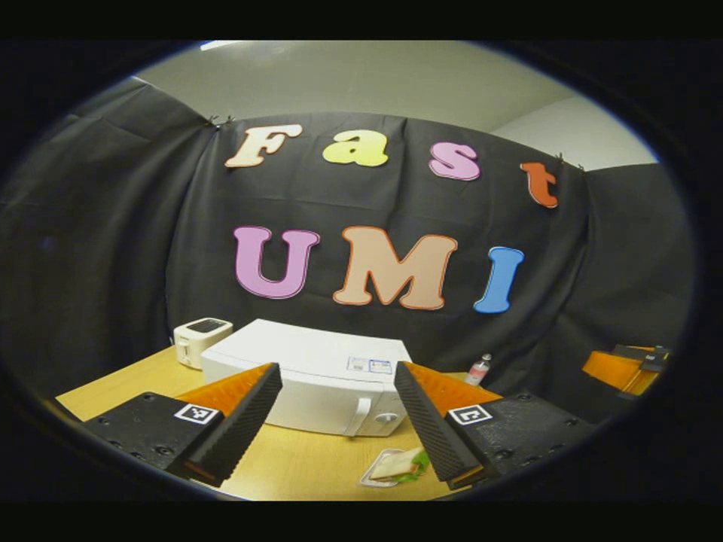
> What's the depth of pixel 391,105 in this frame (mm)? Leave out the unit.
1244
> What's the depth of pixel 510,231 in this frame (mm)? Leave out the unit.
729
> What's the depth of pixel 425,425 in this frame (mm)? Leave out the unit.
86
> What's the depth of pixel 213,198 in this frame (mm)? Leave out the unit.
760
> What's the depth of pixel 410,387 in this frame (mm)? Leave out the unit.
119
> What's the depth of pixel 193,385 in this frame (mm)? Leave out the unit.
502
